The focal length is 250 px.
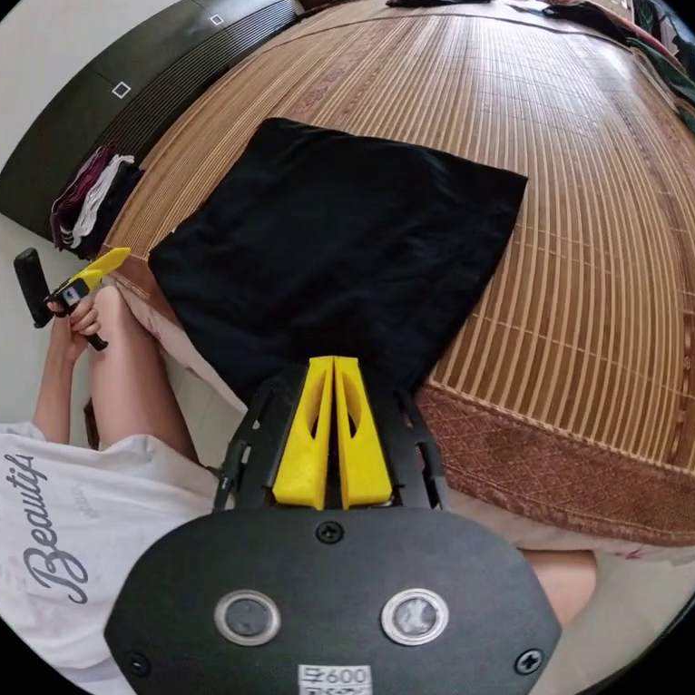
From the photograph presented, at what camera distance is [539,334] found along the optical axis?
0.644 feet

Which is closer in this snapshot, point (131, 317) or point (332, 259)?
point (332, 259)

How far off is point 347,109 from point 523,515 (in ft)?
2.07

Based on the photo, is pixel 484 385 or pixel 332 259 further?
pixel 332 259

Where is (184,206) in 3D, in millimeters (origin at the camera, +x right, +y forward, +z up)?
(-357, 436, 307)

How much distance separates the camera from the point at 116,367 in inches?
17.30

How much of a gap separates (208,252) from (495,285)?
0.38 metres

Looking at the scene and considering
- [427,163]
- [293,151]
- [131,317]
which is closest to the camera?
[427,163]

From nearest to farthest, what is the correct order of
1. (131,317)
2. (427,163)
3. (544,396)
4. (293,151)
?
(544,396) < (427,163) < (293,151) < (131,317)

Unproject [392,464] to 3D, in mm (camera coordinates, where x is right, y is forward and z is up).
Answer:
(13, 69, -33)

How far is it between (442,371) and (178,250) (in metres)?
0.45

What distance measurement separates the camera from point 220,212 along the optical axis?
0.35 metres

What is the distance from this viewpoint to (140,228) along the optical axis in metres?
0.50

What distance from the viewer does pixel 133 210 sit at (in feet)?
1.84

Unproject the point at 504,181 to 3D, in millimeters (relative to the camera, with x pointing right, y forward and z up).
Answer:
(183, 222, 184)

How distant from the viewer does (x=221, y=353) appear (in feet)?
0.94

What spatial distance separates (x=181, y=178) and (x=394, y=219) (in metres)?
0.62

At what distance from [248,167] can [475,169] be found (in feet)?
1.18

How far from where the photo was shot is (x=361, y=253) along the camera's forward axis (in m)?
0.26

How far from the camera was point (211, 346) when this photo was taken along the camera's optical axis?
11.52 inches

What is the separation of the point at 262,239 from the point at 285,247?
0.04 meters

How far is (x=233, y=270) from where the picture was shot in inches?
12.19

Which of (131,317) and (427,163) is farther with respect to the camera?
(131,317)
